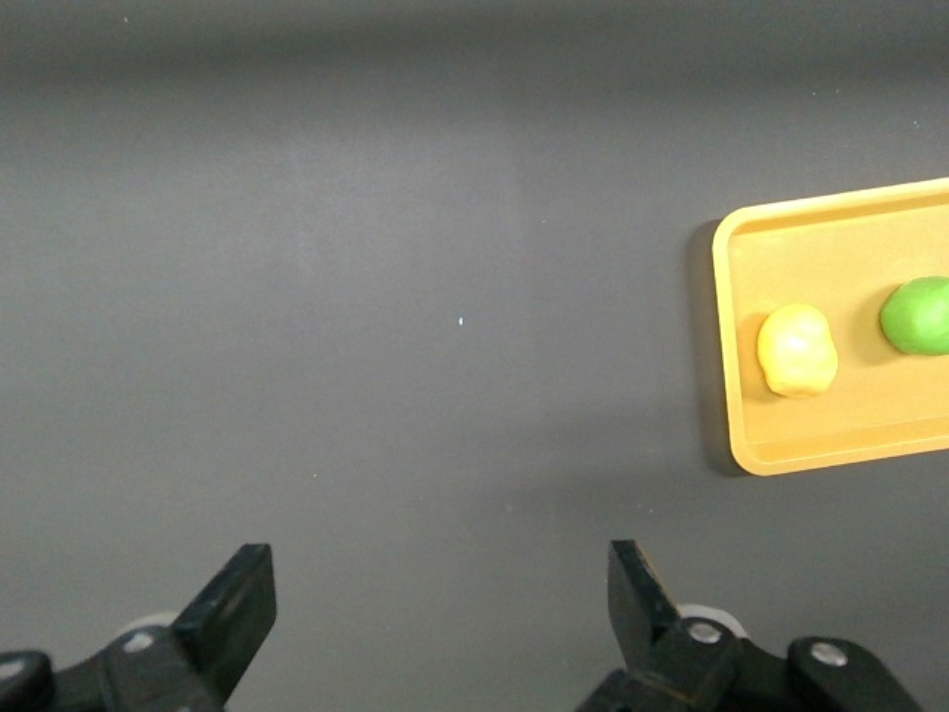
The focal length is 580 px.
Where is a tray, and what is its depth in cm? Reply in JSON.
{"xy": [838, 252], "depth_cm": 57.0}
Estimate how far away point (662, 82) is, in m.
0.55
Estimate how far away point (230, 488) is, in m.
0.59
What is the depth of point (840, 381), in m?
0.58
